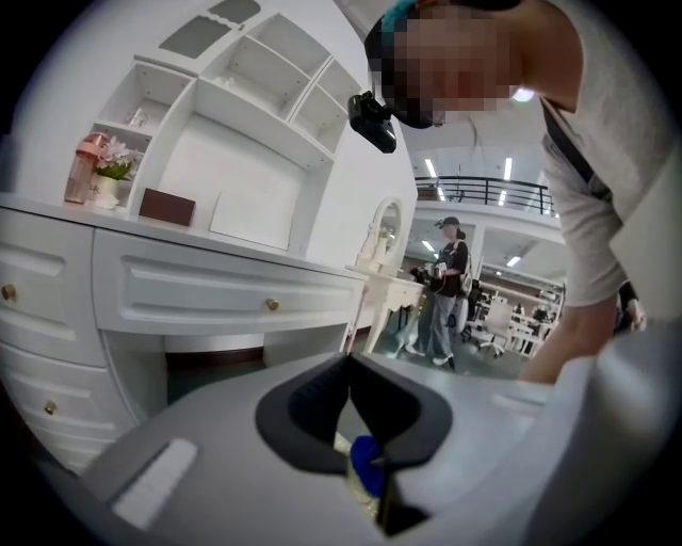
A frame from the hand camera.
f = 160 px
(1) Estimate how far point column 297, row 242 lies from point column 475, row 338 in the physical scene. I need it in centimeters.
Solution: They're about 383 cm apart.
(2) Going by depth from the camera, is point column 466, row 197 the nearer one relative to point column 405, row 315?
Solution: nope
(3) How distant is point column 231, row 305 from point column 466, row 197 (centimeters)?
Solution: I get 500 cm.
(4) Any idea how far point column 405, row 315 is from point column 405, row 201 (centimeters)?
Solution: About 172 cm apart.
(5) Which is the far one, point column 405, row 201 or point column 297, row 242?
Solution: point column 405, row 201
